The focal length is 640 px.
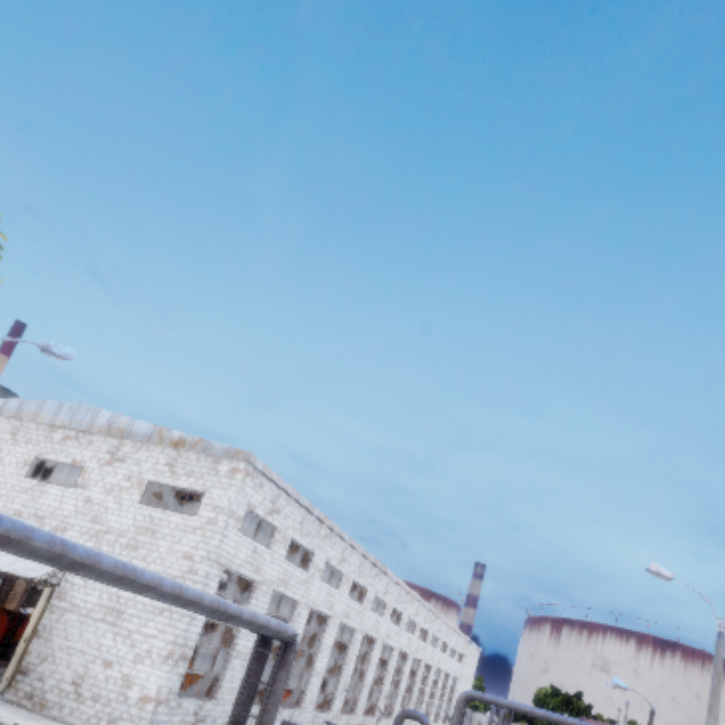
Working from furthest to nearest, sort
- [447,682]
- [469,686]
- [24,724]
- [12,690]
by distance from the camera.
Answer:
[469,686] → [447,682] → [12,690] → [24,724]

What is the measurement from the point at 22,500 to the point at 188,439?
8239 millimetres

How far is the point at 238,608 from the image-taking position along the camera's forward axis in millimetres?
18233

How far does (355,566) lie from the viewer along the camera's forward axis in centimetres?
3708

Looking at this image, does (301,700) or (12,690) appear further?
(301,700)

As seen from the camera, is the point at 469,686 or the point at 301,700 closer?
the point at 301,700

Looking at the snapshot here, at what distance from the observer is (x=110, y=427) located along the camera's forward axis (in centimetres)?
2895

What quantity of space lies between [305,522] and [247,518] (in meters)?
5.66

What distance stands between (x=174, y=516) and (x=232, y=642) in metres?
6.00

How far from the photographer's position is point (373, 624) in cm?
4081

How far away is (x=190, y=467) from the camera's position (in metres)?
26.9

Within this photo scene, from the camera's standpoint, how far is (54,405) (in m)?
30.7

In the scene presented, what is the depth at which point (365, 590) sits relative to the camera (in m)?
39.2

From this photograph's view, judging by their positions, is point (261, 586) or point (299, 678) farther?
point (299, 678)

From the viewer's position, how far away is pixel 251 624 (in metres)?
19.0

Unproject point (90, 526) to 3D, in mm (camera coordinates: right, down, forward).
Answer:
(-11235, 7103, 26844)

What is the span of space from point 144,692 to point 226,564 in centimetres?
537

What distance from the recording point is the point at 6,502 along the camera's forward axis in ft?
94.9

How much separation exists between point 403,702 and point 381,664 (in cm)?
930

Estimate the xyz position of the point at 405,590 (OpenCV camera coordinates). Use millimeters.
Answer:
(3309, 17495, 45956)

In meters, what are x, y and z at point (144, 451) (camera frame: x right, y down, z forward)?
(-9.28, 4.10, 28.05)

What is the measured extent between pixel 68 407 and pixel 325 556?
1436 cm

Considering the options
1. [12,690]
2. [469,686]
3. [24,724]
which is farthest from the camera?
[469,686]
